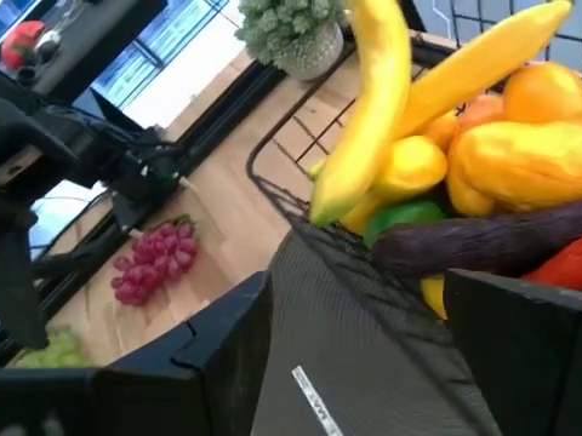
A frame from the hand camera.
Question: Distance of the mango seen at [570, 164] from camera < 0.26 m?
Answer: yes

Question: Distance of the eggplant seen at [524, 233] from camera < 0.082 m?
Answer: no

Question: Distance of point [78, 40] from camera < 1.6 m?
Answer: yes

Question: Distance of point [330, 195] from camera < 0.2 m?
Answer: no

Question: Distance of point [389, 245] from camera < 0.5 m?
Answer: yes

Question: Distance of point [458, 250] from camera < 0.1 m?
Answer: no

